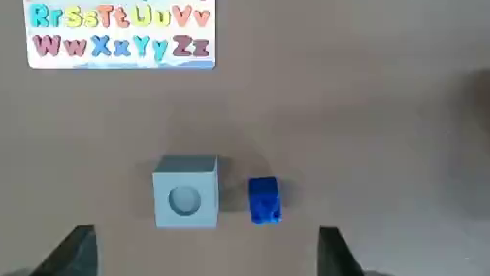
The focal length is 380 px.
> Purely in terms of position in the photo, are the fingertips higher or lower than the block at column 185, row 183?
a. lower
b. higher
a
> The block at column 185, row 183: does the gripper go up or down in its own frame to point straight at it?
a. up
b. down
b
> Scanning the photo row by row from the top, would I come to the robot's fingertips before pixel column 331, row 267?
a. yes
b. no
a
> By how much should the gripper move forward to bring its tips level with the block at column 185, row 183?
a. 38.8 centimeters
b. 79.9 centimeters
a
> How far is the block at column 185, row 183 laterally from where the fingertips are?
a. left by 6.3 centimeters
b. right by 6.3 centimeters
a
